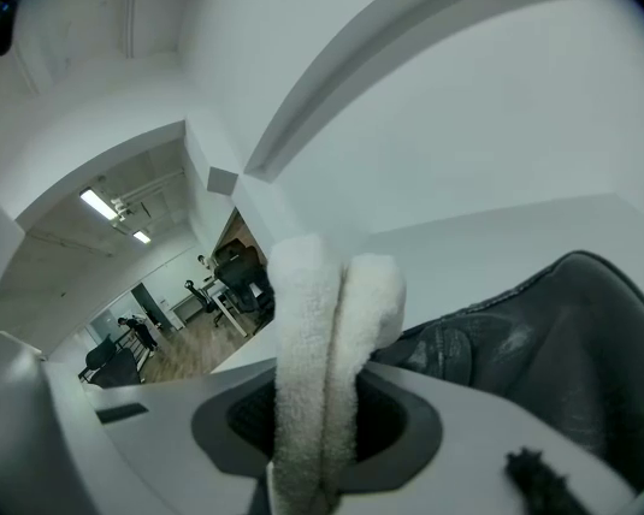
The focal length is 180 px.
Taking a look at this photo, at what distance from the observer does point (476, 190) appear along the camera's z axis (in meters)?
0.499

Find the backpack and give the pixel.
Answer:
(562, 344)

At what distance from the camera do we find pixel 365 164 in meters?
0.747

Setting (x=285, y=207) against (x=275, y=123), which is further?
(x=285, y=207)

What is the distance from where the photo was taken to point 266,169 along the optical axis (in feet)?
4.106

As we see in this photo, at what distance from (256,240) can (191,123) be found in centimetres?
107.7

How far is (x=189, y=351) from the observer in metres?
2.664

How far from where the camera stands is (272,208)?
1.295 metres

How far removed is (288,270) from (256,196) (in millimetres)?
1323

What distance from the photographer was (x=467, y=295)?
0.269 m

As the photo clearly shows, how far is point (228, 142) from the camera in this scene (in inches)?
44.60

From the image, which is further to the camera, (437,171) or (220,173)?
(220,173)

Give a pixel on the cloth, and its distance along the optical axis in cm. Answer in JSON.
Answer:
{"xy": [323, 356], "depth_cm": 7.1}

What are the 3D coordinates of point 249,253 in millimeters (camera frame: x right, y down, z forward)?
(-799, -51, 1933)

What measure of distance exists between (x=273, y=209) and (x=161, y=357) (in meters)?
4.686

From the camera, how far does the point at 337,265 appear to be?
0.307ft

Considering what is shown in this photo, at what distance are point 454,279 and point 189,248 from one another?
579.2 centimetres

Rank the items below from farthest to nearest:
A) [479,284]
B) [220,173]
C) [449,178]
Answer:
[220,173] → [449,178] → [479,284]

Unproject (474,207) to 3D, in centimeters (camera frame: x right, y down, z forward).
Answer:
(54.4, -18.5, 52.8)
